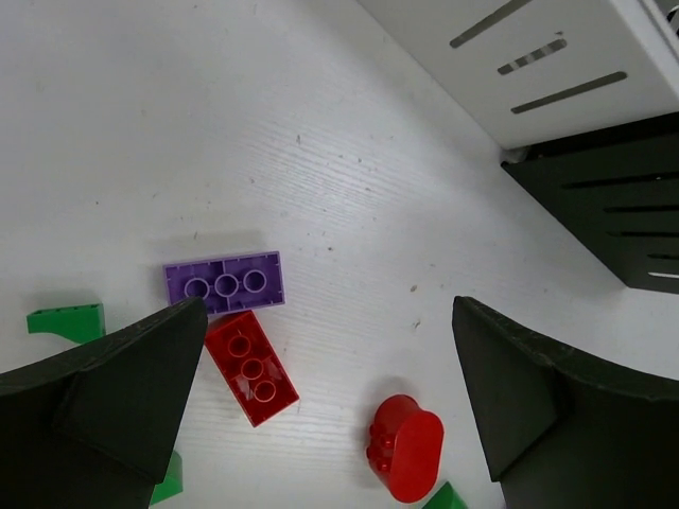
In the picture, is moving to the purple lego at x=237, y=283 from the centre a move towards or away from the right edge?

away from

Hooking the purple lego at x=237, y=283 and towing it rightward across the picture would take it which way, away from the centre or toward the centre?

toward the centre

